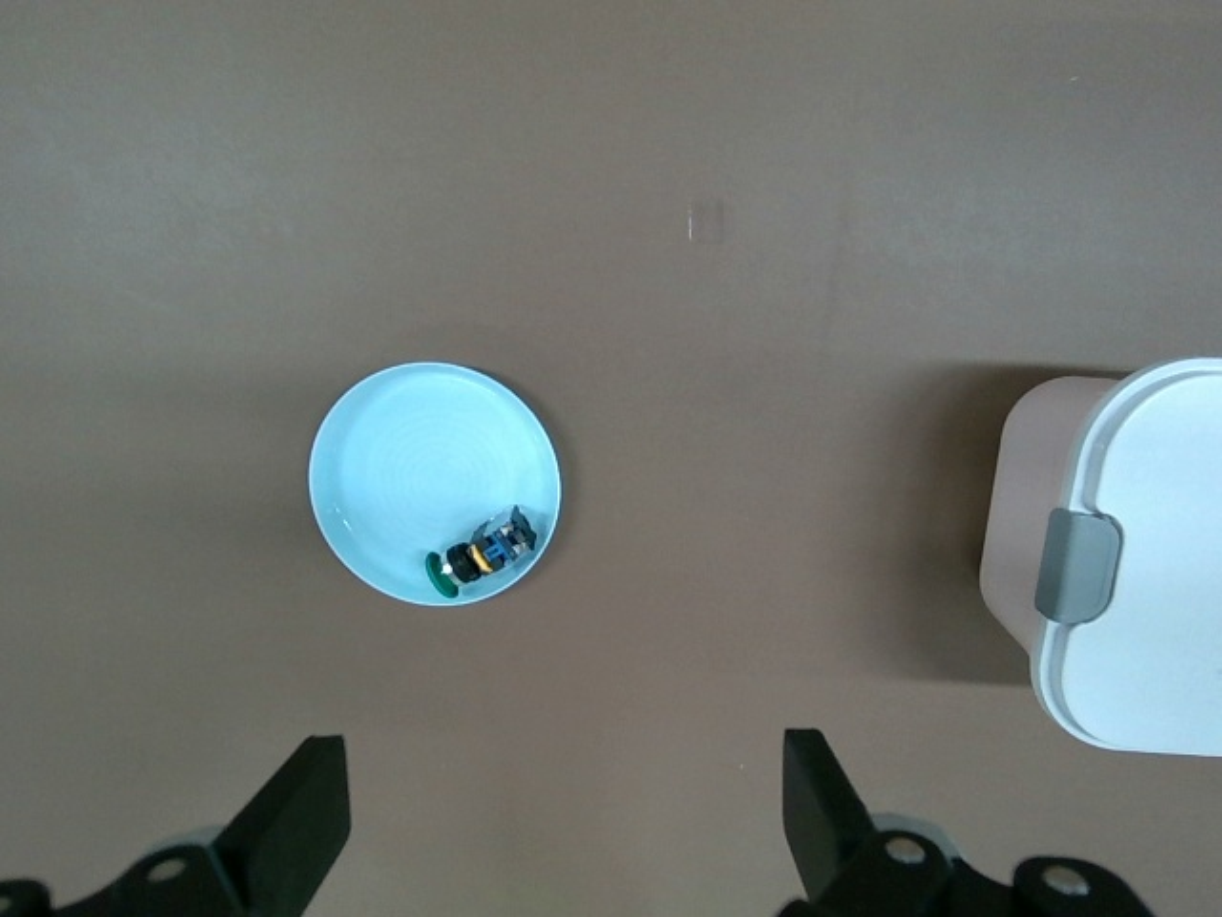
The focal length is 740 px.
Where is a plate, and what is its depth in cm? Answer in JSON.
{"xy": [413, 467], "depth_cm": 56.3}
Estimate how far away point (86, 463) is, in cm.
56.4
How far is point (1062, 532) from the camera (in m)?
0.42
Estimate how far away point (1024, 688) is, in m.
0.60
